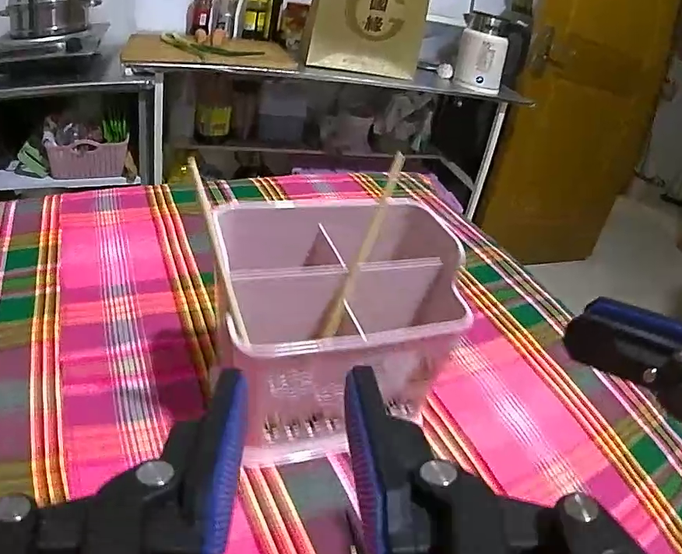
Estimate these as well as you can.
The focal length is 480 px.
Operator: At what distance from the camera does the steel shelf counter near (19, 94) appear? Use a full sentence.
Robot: Along the camera's viewing axis, the steel shelf counter near (19, 94) is 86.3 centimeters out.
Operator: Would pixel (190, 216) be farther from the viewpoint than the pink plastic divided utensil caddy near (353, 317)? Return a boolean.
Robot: true
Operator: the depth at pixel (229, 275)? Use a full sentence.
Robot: From where the picture was taken, pixel (229, 275) is about 24.5 centimeters away.
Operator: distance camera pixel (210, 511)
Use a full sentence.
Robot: Relative to the camera, pixel (210, 511) sits at a depth of 7.3 centimeters.
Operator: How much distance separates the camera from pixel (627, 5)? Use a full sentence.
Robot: The range from the camera to pixel (627, 5) is 134.3 centimeters.
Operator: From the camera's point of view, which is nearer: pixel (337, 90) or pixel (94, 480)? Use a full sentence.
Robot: Comparing pixel (337, 90) and pixel (94, 480), the smaller distance from the camera belongs to pixel (94, 480).
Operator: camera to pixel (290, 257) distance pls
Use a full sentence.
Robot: From where the picture was taken, pixel (290, 257) is about 31.7 centimeters away.
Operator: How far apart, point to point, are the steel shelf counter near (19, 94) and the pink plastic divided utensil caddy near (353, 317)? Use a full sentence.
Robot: The steel shelf counter near (19, 94) and the pink plastic divided utensil caddy near (353, 317) are 104.1 centimeters apart.
